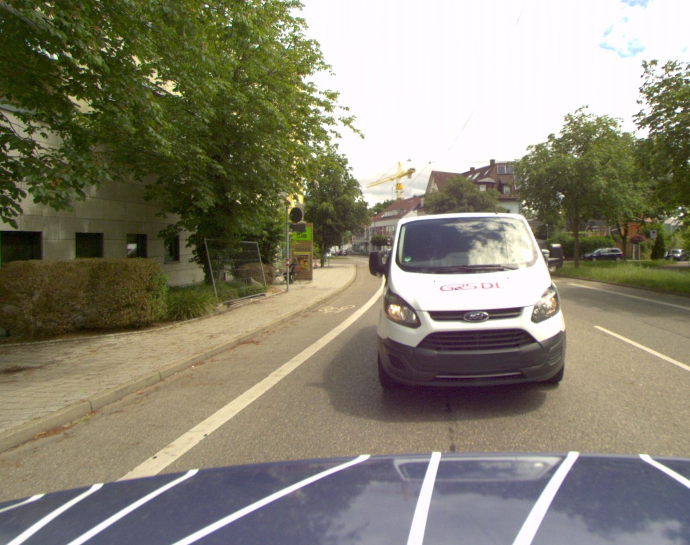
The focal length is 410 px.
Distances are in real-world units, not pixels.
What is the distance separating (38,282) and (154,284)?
170 cm

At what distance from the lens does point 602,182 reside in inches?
666

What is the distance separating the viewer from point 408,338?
383cm

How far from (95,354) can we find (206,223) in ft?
15.6

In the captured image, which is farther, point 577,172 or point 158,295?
point 577,172

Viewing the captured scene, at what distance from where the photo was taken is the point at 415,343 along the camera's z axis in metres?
3.48

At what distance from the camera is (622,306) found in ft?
31.5

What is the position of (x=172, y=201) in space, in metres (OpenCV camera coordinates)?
(-4.22, -1.86, 11.72)

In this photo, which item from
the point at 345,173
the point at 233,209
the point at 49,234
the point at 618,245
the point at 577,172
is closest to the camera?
the point at 49,234

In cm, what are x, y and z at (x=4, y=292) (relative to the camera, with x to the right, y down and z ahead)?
(-532, 28, 812)

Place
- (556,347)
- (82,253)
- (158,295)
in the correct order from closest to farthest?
(556,347)
(158,295)
(82,253)

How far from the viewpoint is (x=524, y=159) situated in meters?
20.9

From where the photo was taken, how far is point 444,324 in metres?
3.51

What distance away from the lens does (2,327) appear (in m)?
8.34

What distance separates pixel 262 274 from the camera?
49.8 ft

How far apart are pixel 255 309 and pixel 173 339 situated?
3865mm

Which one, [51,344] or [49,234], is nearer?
[51,344]

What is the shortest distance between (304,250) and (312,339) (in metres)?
13.6

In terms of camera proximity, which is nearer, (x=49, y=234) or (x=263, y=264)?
(x=49, y=234)

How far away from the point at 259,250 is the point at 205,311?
7.42 m

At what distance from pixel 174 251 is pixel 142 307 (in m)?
6.04

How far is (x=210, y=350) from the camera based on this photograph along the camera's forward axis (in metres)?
8.07

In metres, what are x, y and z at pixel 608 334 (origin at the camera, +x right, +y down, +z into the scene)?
(4.79, 1.16, 6.54)
